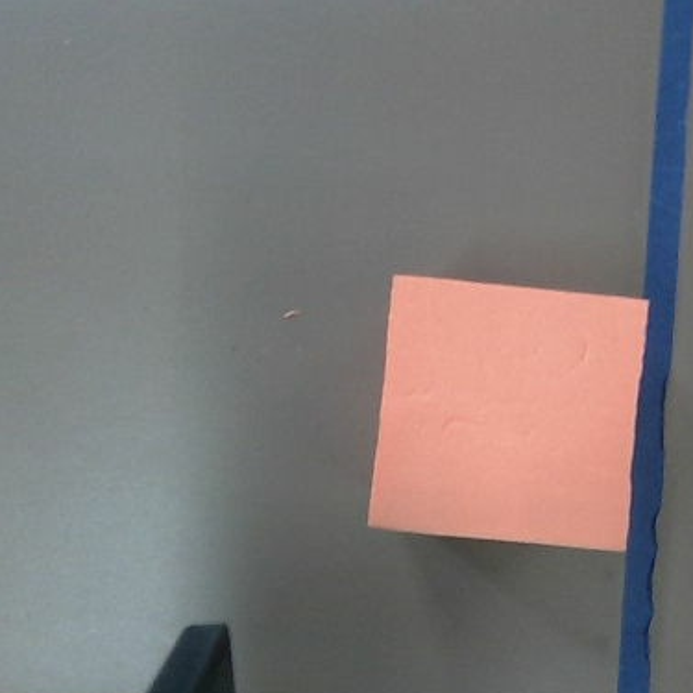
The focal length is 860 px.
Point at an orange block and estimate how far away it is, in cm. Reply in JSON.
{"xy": [509, 411], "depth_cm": 20.3}
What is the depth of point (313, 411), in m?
0.264
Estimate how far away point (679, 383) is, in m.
0.262
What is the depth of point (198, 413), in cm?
26.5
